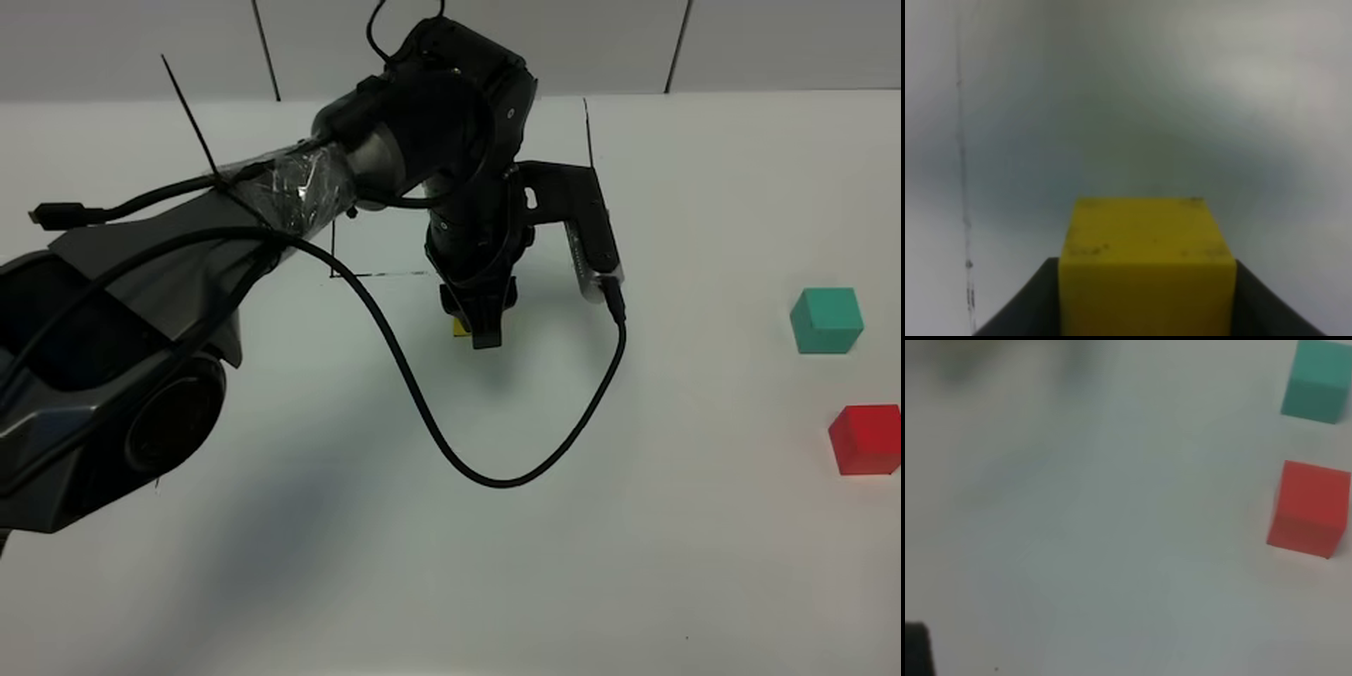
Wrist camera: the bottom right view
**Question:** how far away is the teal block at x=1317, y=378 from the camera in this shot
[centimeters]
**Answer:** Roughly 40.5 centimeters from the viewpoint.

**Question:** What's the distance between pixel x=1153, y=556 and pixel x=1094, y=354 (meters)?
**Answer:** I get 0.189 meters.

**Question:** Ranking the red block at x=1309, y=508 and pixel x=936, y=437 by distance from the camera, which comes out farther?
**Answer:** Pixel x=936, y=437, I'd say.

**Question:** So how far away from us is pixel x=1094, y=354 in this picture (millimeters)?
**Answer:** Somewhere near 474 millimeters.

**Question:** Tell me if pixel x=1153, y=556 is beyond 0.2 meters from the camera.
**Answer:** yes

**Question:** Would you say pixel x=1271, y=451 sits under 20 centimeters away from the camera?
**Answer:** no

